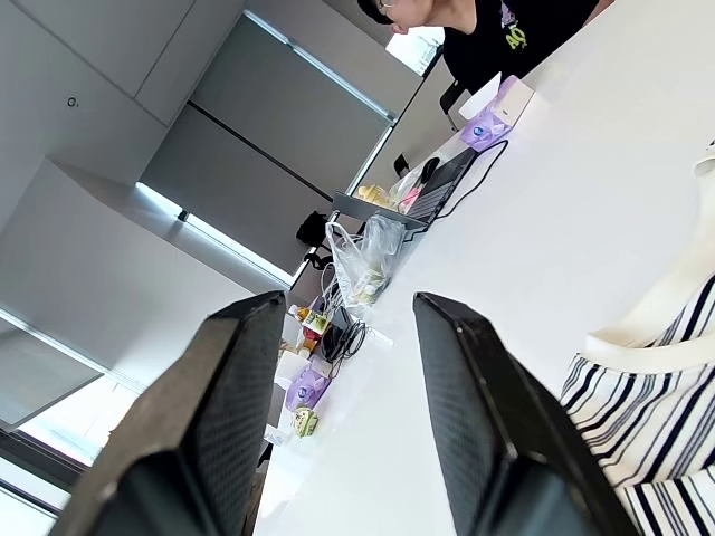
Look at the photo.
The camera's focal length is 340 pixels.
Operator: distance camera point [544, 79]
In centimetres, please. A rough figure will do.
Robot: 68
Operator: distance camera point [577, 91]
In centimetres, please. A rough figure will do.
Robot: 51
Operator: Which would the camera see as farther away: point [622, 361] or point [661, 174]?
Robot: point [661, 174]
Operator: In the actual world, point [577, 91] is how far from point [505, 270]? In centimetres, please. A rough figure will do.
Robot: 34
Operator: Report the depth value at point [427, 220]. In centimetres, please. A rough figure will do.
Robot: 82
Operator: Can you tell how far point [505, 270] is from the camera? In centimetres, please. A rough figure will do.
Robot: 41
